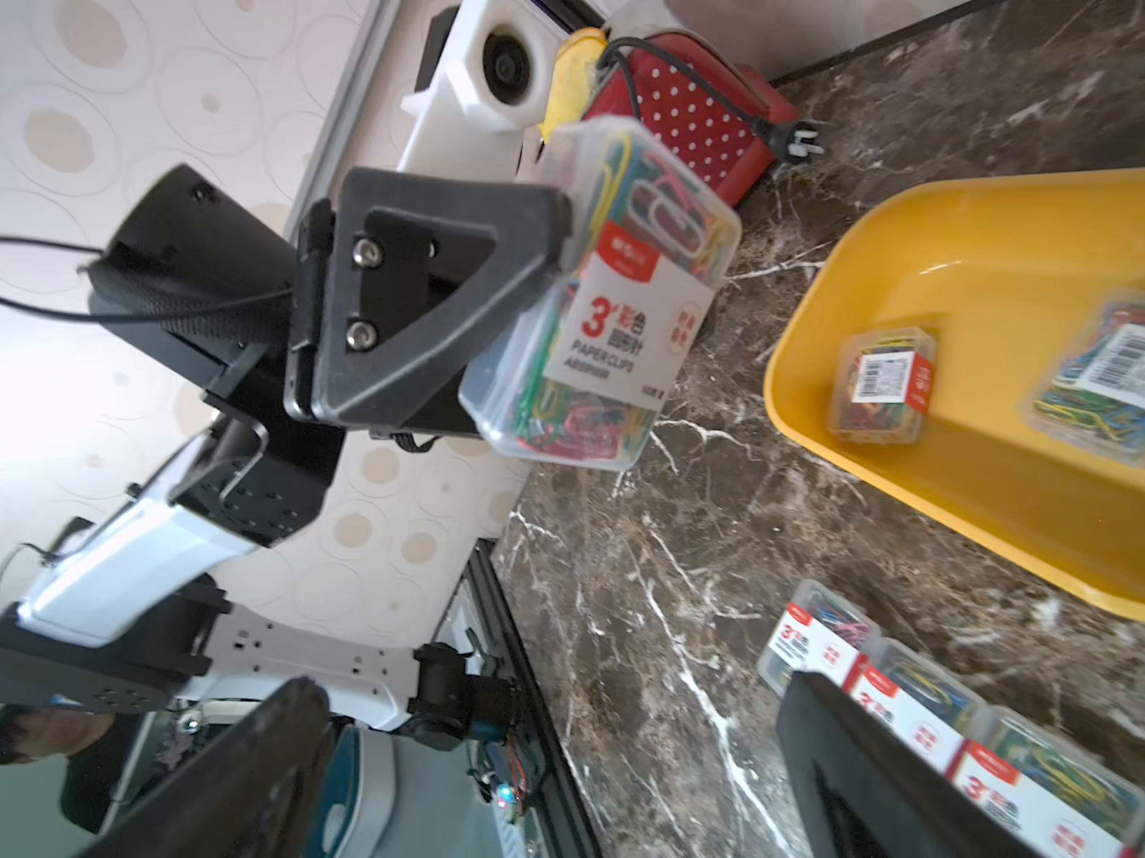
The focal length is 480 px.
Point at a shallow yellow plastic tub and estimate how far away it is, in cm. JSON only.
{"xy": [983, 260], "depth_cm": 30.2}
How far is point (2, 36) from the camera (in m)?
0.492
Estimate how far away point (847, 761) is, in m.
0.075
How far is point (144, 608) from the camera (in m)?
0.304
